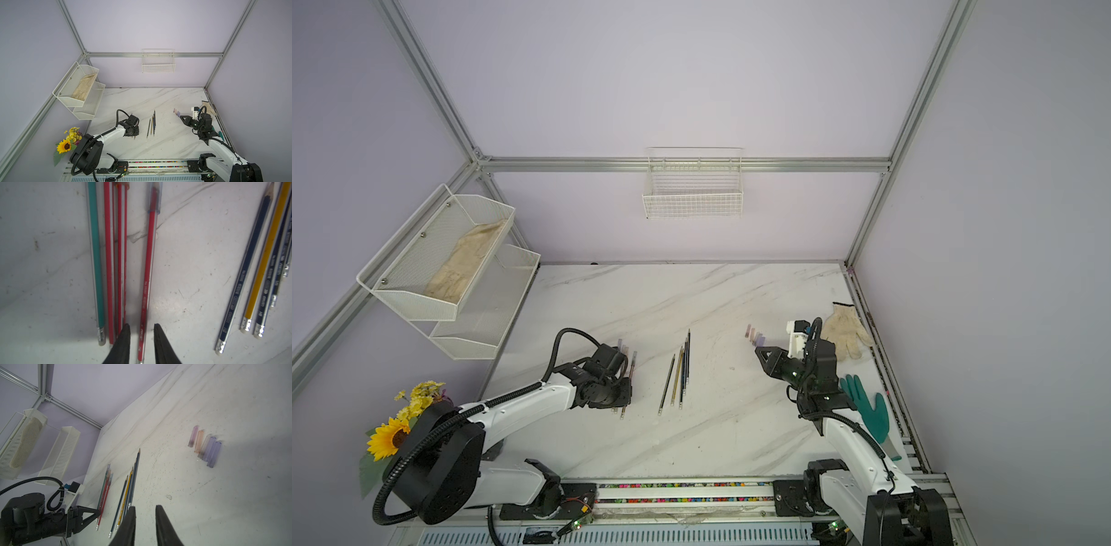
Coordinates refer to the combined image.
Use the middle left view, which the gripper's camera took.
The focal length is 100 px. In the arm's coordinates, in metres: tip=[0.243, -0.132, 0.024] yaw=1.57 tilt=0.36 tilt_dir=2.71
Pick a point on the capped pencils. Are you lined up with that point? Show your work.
Capped pencils: pixel (110, 260)
Where the gripper would land: (142, 322)
Gap right in the image ≈ -0.028 m
Gap up in the image ≈ 0.060 m
Image right, in the arm's axes = (cos(yaw), sin(yaw)) = (cos(1.57), sin(1.57)) = (0.001, 1.000)
Image up, in the arm's axes = (-sin(yaw), cos(yaw)) = (-1.000, 0.001)
Move = gap right × image right + gap up × image up = -0.028 × (0.001, 1.000) + 0.060 × (-1.000, 0.001) = (-0.060, -0.028) m
Goal = tip + move = (0.243, -0.132) + (-0.060, -0.028) = (0.183, -0.160) m
Distance to move = √((-0.060)² + (-0.028)²) = 0.066 m
Lined up (within 0.02 m)? 0.066 ≥ 0.02, so no
